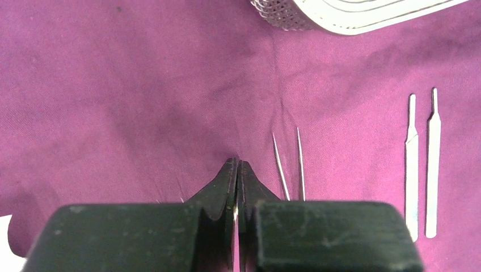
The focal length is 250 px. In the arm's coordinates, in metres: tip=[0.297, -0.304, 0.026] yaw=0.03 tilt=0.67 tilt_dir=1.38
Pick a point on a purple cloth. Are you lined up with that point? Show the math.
Purple cloth: pixel (152, 87)
Spot straight below the gripper: (234, 163)
Offset right in the image ≈ -0.046 m
Offset up in the image ≈ 0.047 m
Image right, in the arm's axes = (cos(yaw), sin(yaw)) = (cos(0.03), sin(0.03)) = (1.000, 0.030)
Image up, in the arm's axes = (-sin(yaw), cos(yaw)) = (-0.030, 1.000)
Move = offset right · image right + offset up · image up = -0.046 · (1.000, 0.030) + 0.047 · (-0.030, 1.000) = (-0.047, 0.046) m
New position = tip + move = (0.297, -0.304) + (-0.047, 0.046) = (0.250, -0.258) m
Distance to move = √((-0.047)² + 0.046²) = 0.066 m
Lined up (within 0.02 m)? 0.066 ≥ 0.02, so no
